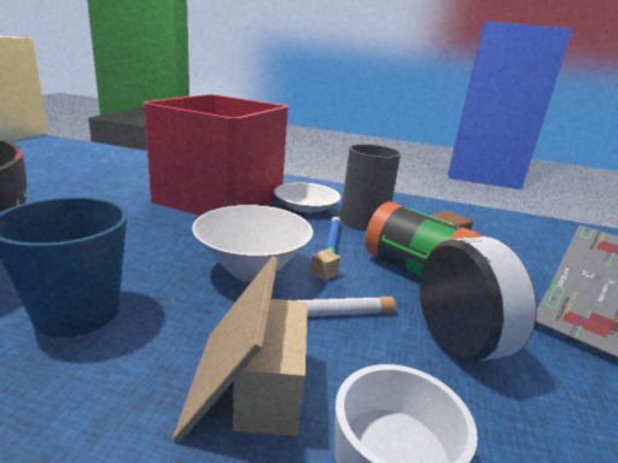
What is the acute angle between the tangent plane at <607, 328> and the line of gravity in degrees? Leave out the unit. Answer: 53
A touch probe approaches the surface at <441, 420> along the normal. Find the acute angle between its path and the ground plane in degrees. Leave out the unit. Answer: 6
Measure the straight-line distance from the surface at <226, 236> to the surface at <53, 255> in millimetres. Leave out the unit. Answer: 165
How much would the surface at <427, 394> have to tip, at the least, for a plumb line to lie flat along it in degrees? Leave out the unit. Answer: 5
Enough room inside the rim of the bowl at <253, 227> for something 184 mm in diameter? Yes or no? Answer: No.
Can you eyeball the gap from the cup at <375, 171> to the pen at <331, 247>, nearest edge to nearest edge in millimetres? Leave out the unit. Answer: 6
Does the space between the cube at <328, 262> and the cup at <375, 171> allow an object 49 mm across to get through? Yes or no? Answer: Yes.
